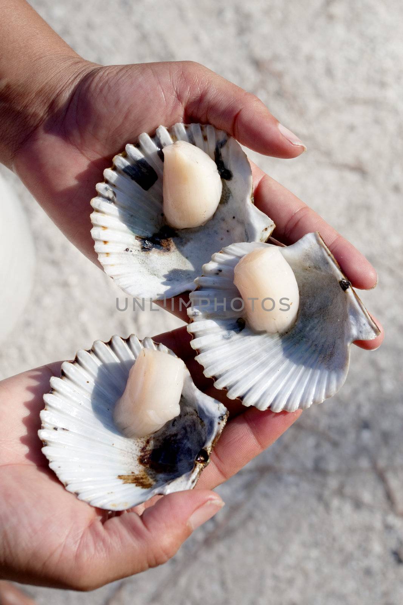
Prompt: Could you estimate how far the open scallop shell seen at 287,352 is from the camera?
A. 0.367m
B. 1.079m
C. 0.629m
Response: A

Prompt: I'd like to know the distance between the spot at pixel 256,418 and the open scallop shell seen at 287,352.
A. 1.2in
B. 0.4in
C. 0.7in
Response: A

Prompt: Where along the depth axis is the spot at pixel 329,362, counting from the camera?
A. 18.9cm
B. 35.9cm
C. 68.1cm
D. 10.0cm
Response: B

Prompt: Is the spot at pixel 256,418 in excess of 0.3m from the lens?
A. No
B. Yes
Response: B

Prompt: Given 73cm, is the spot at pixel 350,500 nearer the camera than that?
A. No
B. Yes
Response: B

